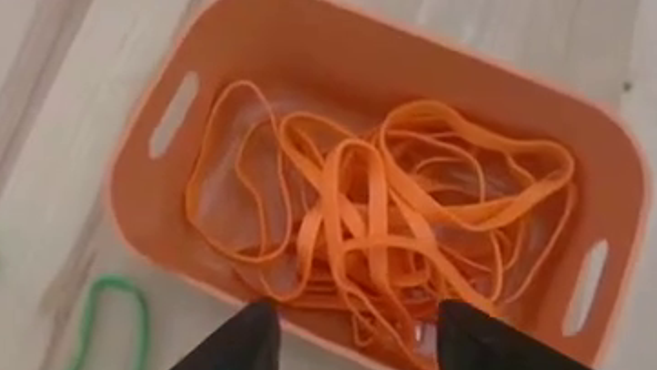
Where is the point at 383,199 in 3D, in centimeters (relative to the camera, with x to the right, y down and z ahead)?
(1.8, 0.5, 20.0)

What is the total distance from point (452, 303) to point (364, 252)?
9.4 cm

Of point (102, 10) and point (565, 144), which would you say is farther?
point (102, 10)

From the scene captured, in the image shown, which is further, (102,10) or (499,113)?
(102,10)

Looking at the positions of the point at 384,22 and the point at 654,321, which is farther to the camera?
the point at 654,321

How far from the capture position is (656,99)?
257mm

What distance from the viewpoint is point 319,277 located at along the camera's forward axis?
205 millimetres

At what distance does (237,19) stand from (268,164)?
2.26 inches

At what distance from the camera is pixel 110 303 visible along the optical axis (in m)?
0.22

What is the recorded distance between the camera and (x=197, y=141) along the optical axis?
0.732 feet

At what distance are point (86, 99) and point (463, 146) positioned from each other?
6.14 inches

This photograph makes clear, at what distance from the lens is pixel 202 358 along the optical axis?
7.7 cm

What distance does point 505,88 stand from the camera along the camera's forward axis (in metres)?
0.20

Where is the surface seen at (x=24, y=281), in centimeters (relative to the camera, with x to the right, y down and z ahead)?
(-11.9, 3.8, 22.2)

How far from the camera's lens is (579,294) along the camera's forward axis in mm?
193

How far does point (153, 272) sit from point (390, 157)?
0.10m

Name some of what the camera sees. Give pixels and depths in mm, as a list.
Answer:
- orange basket [195,99]: 211 mm

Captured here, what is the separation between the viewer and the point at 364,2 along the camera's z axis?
10.55 inches
